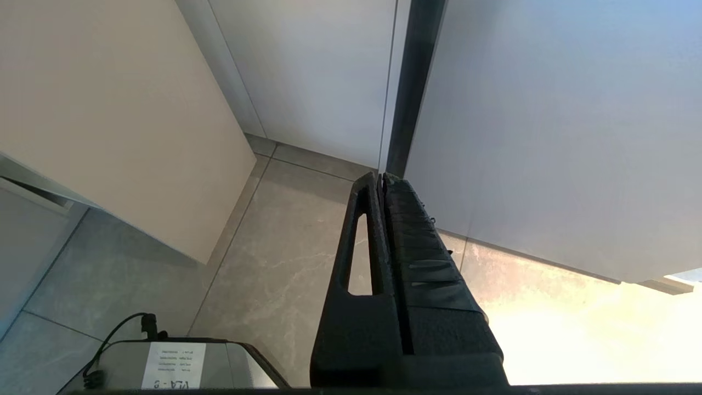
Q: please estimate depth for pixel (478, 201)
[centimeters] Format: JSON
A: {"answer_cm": 65.6}
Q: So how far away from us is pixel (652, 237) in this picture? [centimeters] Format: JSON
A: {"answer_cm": 57.3}
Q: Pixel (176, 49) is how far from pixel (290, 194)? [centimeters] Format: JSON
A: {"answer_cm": 44.4}
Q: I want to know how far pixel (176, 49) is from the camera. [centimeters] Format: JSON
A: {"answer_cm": 53.9}
